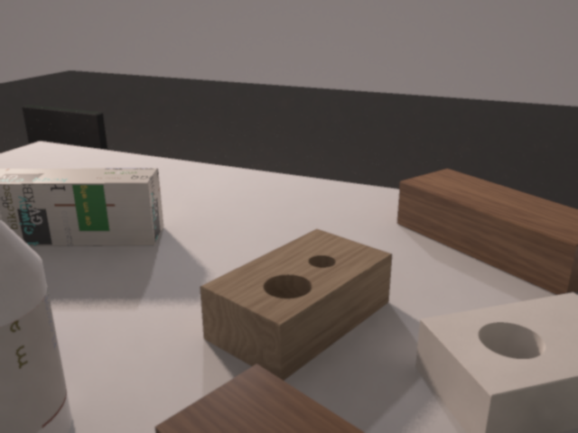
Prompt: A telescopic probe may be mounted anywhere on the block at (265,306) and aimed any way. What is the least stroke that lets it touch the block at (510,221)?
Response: approx. 90mm

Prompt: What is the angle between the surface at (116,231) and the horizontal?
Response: approx. 90°

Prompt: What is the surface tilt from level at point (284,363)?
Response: approx. 90°

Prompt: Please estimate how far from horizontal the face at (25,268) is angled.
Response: approx. 60°

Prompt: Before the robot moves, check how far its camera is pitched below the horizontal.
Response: approx. 23°

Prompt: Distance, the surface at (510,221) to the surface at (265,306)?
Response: approx. 184mm

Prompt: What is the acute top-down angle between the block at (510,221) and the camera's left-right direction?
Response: approx. 55°

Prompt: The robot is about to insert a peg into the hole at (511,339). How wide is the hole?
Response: approx. 29mm

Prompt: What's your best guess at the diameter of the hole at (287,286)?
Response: approx. 26mm

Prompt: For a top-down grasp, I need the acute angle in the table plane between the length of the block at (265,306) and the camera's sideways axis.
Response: approx. 49°

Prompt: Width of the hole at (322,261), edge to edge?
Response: approx. 16mm

